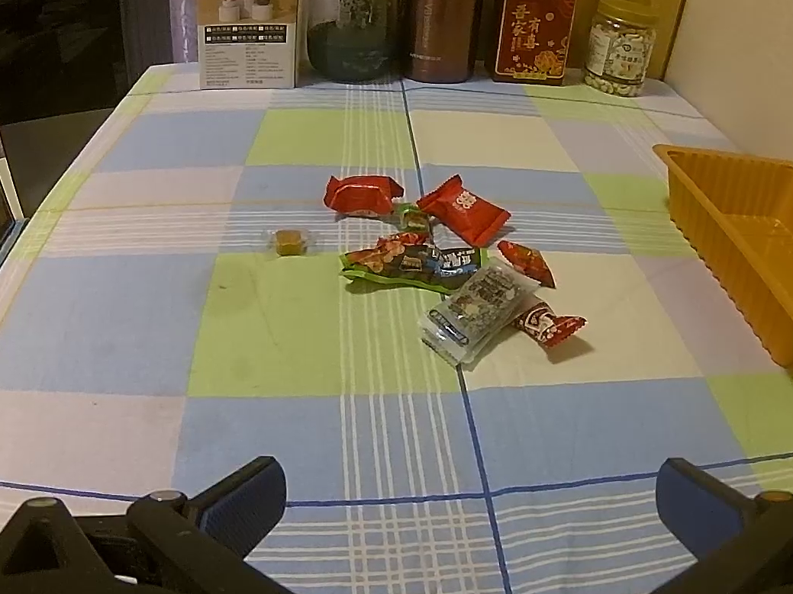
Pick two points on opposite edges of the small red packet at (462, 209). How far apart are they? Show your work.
Actual size ≈ 6.3 cm
Edges: (435, 189), (495, 233)
Size in the image = √((495 - 435)² + (233 - 189)²) = 74 px
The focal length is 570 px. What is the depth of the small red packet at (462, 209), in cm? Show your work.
Depth = focal length · actual size / size in the image = 570 · 6.3 / 74 = 48.5 cm
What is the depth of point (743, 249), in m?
0.403
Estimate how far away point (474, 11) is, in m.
0.694
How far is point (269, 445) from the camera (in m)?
0.305
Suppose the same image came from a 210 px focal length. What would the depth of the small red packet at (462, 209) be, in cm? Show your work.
Depth = focal length · actual size / size in the image = 210 · 6.3 / 74 = 17.9 cm
